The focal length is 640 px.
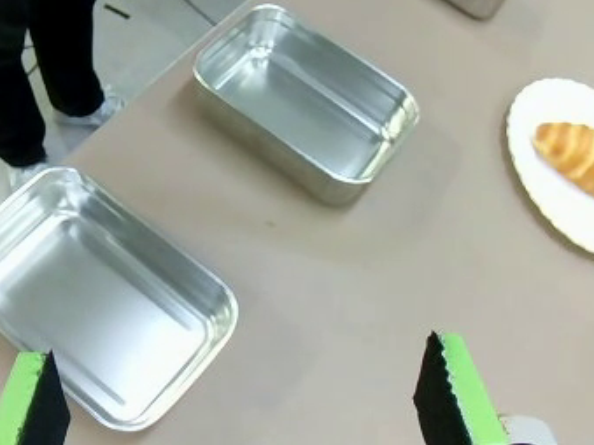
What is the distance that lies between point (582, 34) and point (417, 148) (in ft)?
1.20

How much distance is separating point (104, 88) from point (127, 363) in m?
1.32

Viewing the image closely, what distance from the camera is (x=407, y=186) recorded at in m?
0.58

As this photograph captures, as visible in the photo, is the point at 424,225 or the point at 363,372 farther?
the point at 424,225

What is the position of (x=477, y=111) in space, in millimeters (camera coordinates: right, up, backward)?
(195, 115, -655)

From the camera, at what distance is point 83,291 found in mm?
463

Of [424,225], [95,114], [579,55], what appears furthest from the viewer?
[95,114]

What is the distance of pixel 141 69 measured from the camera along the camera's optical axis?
5.505 feet

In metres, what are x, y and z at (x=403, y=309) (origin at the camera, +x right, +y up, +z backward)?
(0.091, -0.072, -0.527)

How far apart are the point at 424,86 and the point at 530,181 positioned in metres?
0.15

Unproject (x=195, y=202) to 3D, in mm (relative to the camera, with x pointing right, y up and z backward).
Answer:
(-84, 17, -524)

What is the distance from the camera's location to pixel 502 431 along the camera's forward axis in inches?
4.32

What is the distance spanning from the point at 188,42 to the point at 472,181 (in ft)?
4.37

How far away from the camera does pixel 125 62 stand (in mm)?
1677

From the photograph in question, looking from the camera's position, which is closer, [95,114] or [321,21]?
[321,21]

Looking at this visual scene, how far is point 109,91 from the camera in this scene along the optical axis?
1.62m

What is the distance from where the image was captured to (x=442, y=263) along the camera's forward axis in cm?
55.6

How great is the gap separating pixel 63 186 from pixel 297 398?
0.24 m

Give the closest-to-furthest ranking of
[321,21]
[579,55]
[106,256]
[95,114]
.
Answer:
[106,256] → [321,21] → [579,55] → [95,114]

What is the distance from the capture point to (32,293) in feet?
1.48

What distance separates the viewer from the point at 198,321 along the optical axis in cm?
46.7

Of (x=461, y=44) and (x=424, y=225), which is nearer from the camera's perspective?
(x=424, y=225)

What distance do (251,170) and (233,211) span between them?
44 mm
